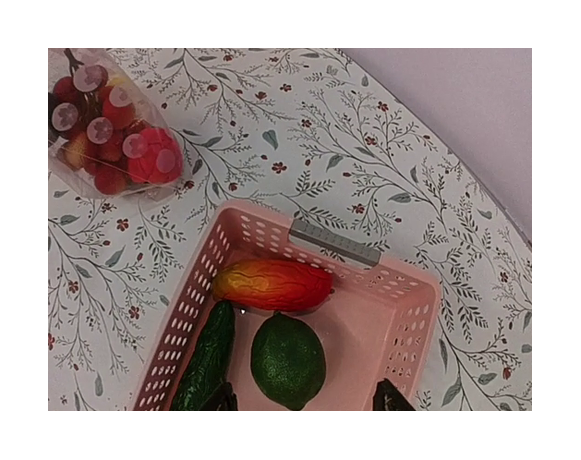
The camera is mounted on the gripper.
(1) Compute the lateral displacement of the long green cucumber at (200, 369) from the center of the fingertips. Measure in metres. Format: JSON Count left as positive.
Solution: {"left_m": 0.088}
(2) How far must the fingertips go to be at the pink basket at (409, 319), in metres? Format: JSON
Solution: {"answer_m": 0.220}
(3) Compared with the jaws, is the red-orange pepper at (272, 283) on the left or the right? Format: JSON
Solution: {"answer": "left"}
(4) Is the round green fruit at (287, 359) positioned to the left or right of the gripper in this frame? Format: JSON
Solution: {"answer": "left"}
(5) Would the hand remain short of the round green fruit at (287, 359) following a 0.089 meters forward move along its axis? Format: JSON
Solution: {"answer": true}
